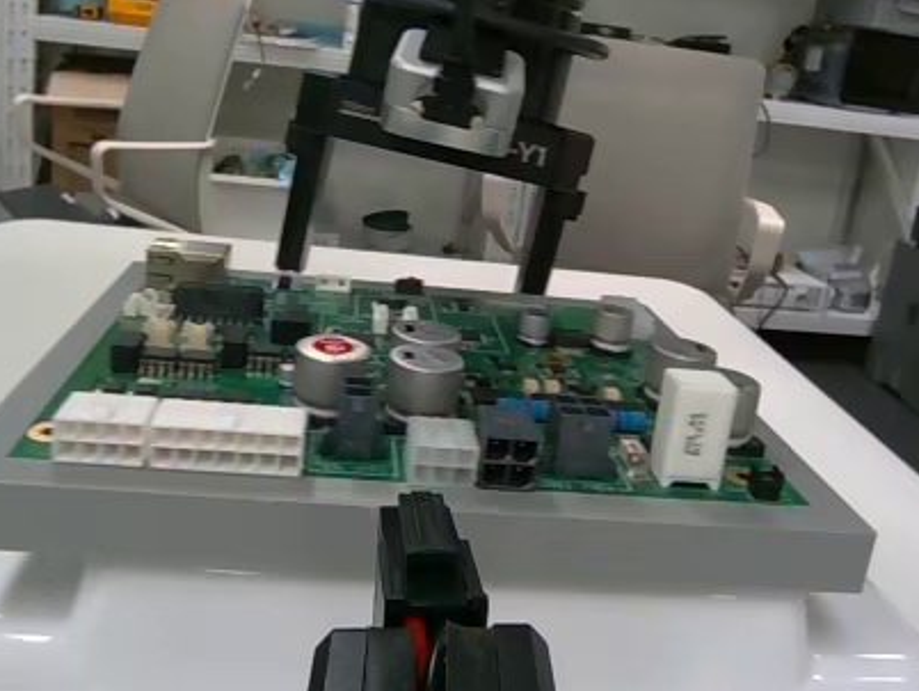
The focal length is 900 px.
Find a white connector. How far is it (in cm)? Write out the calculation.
Position in the image: (428, 451)
Edge pixels: (405, 450), (478, 450)
Size in the image = 478 - 405 = 73 px
Actual size: about 1.6 cm
Depth = focal length * actual size / size in the image = 900 * 1.6 / 73 = 19.7 cm
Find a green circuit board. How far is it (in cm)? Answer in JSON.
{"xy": [494, 355], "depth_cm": 26.2}
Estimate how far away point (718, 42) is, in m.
2.916
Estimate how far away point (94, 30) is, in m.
2.354
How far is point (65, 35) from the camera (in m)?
2.347
